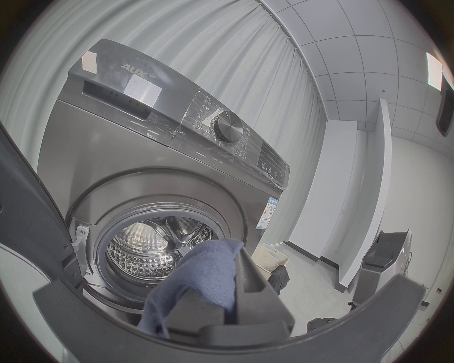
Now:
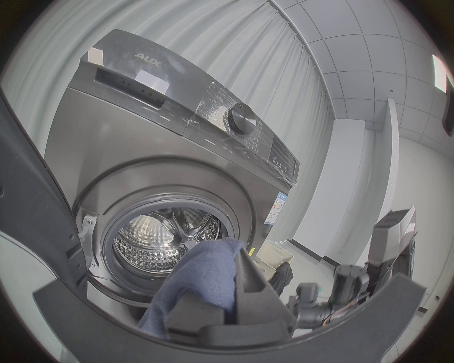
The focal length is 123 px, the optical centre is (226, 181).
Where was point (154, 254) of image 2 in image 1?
[149, 261]
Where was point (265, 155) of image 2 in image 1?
[253, 161]
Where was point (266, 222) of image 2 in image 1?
[257, 227]
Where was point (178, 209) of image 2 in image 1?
[170, 217]
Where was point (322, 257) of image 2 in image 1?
[318, 258]
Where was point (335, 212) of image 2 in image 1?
[329, 213]
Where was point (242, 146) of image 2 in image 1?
[230, 154]
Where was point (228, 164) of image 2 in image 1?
[216, 172]
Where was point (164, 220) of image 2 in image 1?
[158, 227]
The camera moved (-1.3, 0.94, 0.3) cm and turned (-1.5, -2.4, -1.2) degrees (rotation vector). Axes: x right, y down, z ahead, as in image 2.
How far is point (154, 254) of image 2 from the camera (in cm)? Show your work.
Match in image 1: (149, 261)
Lens distortion: too large to triangulate
Depth by eye ≈ 39.5 cm
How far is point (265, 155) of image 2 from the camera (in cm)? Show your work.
Match in image 1: (253, 161)
Lens distortion: small
Corrected for the turn = (253, 161) rotated by (1.5, 2.4, 1.2) degrees = (259, 158)
Shift in x = 259 - 265 = -6 px, too small to triangulate
Depth by eye ≈ 27.2 cm
